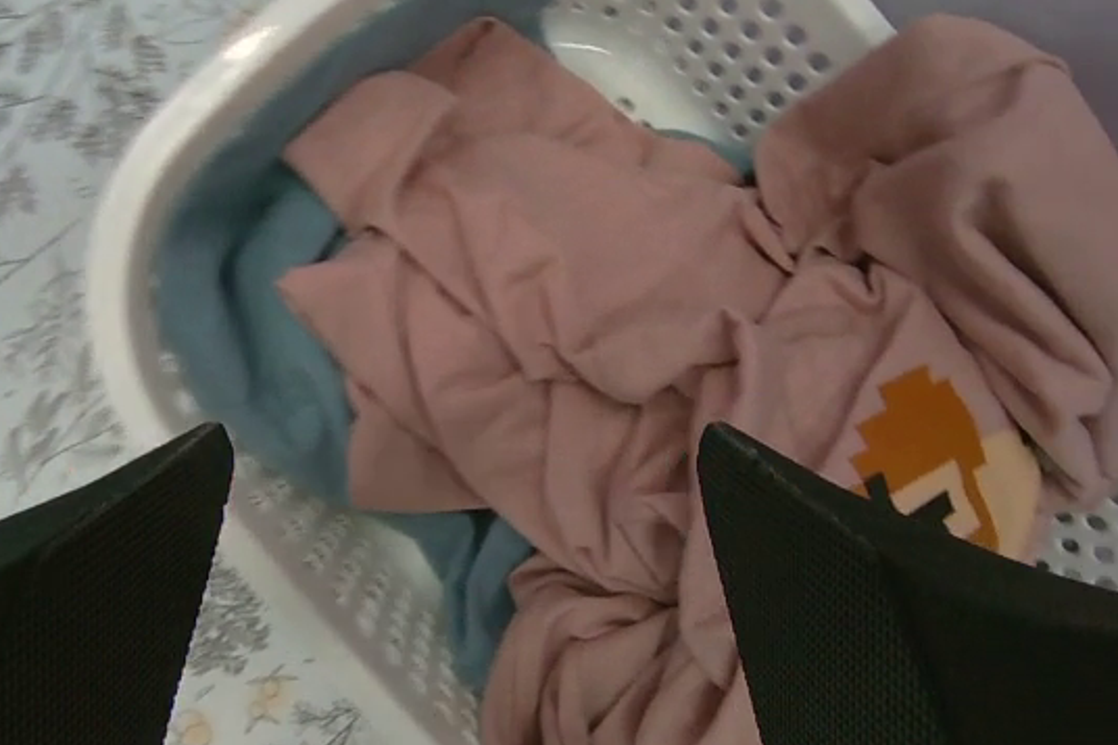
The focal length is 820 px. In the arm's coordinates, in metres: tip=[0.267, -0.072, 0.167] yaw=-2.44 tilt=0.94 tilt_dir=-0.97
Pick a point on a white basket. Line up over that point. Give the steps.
White basket: pixel (703, 7)
Going straight down, the gripper lands at: (428, 425)
Error right in the picture ≈ 0.095 m
Error up in the picture ≈ 0.139 m
Picture right, in the arm's axes = (cos(yaw), sin(yaw)) = (cos(-2.44), sin(-2.44)) = (-0.764, -0.645)
Picture up, in the arm's axes = (-sin(yaw), cos(yaw)) = (0.645, -0.764)
Move = error right × picture right + error up × picture up = 0.095 × (-0.764, -0.645) + 0.139 × (0.645, -0.764) = (0.017, -0.167) m
Goal = tip + move = (0.267, -0.072) + (0.017, -0.167) = (0.284, -0.239) m
Distance to move = √(0.017² + (-0.167)²) = 0.168 m
Lined up already (within 0.02 m)? 0.168 ≥ 0.02, so no
